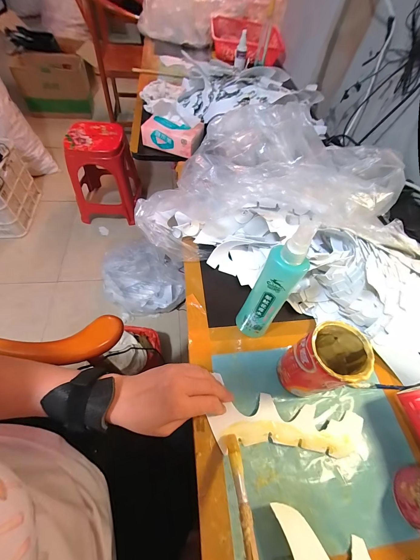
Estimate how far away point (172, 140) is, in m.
0.590
